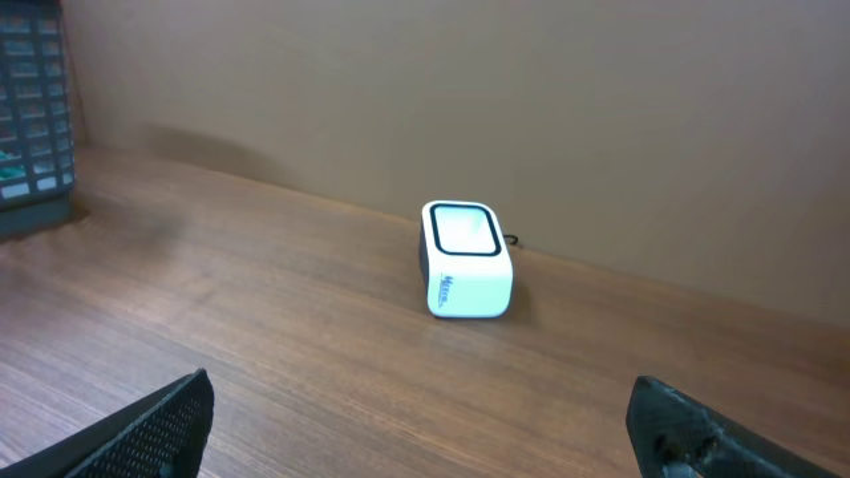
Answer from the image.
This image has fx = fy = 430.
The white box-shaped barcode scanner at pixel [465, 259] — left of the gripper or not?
no
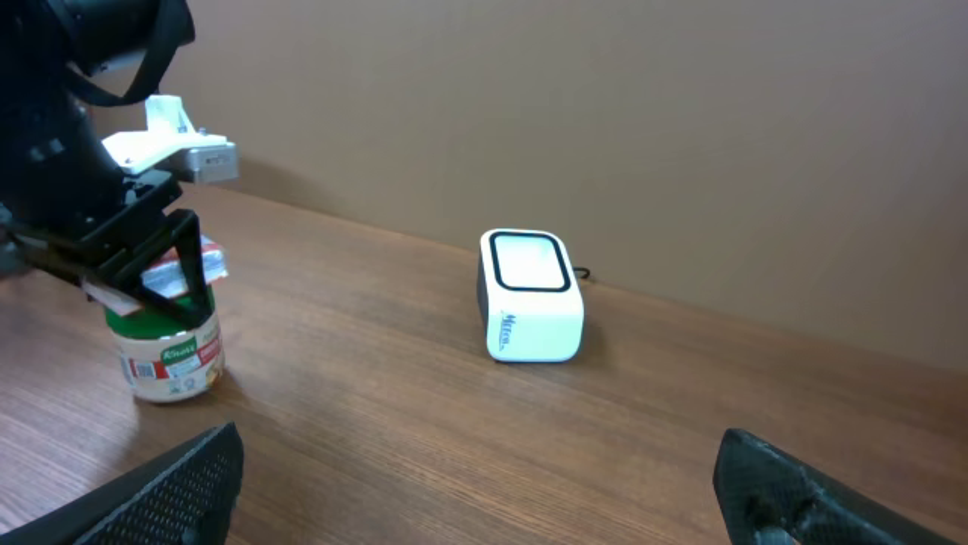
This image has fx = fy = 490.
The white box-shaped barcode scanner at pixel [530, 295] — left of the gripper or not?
no
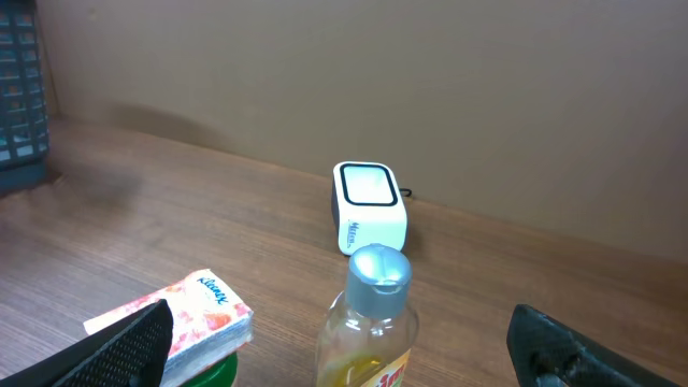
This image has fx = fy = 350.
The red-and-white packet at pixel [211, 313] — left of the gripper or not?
yes
